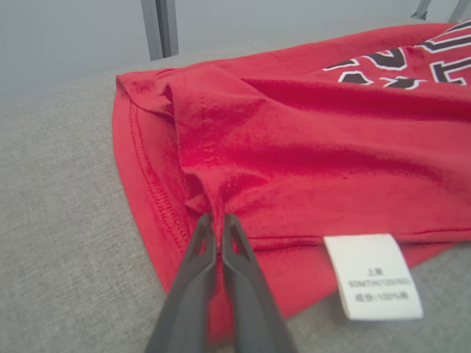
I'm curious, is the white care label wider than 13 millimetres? Yes
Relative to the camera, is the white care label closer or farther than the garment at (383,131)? closer
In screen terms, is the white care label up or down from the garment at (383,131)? down
